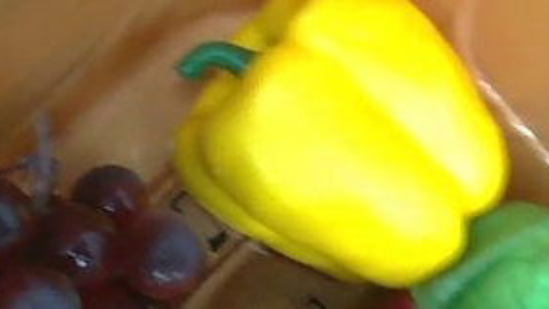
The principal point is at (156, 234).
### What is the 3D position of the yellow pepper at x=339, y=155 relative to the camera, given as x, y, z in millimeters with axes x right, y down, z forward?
(45, -20, 207)

